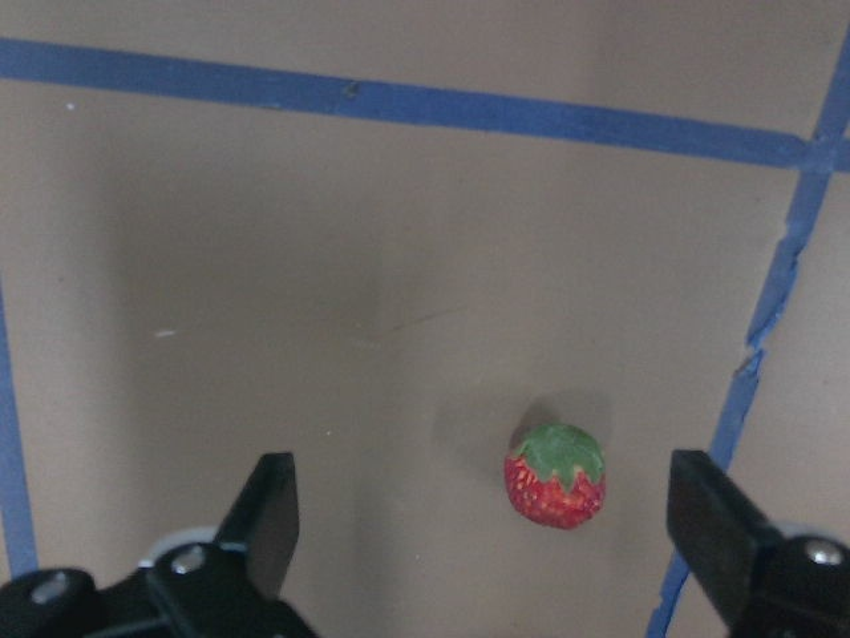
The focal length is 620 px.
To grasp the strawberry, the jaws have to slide right.
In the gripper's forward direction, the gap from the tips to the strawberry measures 26 mm.
